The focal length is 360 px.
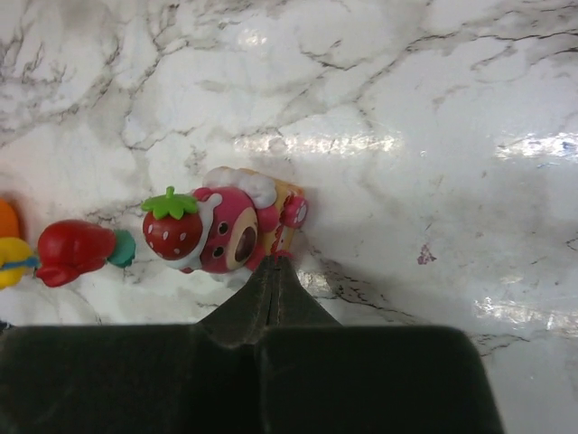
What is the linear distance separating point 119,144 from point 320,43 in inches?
5.50

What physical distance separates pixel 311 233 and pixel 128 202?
0.407 feet

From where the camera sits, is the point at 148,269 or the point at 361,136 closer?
the point at 361,136

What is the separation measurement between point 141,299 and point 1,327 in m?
0.17

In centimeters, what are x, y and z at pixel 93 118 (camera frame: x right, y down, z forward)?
(-13.1, -6.6, 23.2)

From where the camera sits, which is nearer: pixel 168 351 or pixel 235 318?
pixel 168 351

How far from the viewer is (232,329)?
0.248 feet

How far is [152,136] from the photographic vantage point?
211 mm

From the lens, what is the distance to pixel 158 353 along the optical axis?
0.106 ft

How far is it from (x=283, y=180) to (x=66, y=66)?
0.607 feet

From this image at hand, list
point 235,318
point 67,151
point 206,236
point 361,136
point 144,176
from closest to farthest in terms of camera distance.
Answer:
point 235,318 < point 206,236 < point 361,136 < point 144,176 < point 67,151

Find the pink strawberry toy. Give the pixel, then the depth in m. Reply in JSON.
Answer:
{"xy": [217, 231], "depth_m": 0.131}

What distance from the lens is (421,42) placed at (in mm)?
147

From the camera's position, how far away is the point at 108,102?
22.5 centimetres

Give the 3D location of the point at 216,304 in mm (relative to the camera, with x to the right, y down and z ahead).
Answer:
(-42, 48, 198)

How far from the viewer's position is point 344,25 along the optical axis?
6.29 inches

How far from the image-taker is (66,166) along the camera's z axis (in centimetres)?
24.6

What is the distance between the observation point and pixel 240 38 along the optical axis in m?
0.18
